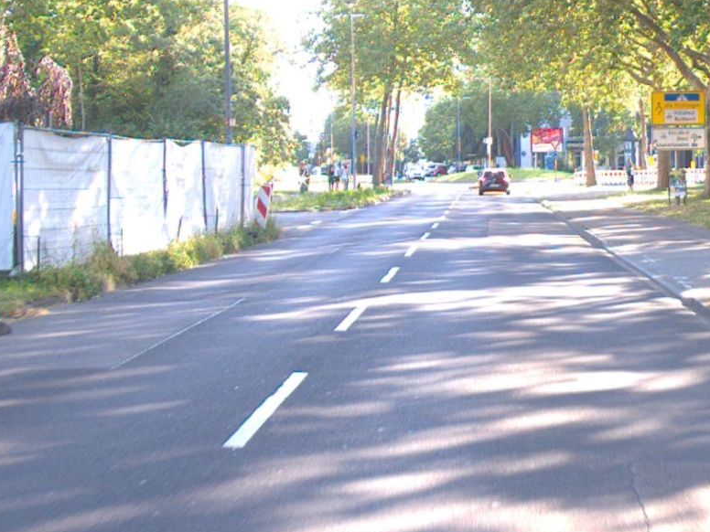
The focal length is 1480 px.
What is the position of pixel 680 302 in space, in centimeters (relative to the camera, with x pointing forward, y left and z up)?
(1908, -424, -47)

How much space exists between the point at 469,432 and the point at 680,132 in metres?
42.2

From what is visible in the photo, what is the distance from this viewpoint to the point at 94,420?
10.7 metres

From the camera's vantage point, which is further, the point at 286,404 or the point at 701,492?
the point at 286,404

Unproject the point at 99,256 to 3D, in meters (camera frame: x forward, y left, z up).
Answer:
(21.41, 3.54, 0.14)

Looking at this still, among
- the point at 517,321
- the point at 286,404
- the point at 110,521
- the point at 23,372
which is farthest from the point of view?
the point at 517,321

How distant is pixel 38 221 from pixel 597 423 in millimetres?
11351

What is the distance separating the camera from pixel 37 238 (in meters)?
19.5

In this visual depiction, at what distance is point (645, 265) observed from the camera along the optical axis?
2563 cm

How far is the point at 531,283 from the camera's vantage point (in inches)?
854

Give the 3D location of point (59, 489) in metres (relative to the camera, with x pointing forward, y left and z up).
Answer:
(8.32, 1.57, -1.13)

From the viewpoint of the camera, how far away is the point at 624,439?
9.20 metres

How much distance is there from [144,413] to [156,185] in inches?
577

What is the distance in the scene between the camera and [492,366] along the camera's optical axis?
12833 millimetres

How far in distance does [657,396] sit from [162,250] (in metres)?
15.6

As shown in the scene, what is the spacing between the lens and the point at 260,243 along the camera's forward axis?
3292 centimetres

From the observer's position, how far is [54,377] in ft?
42.8

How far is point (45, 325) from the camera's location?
687 inches

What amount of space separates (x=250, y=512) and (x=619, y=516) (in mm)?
1839

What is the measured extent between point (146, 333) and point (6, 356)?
6.47 feet

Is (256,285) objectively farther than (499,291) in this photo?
Yes

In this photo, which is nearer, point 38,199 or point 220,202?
point 38,199

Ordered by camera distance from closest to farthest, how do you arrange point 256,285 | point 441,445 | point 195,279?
1. point 441,445
2. point 256,285
3. point 195,279
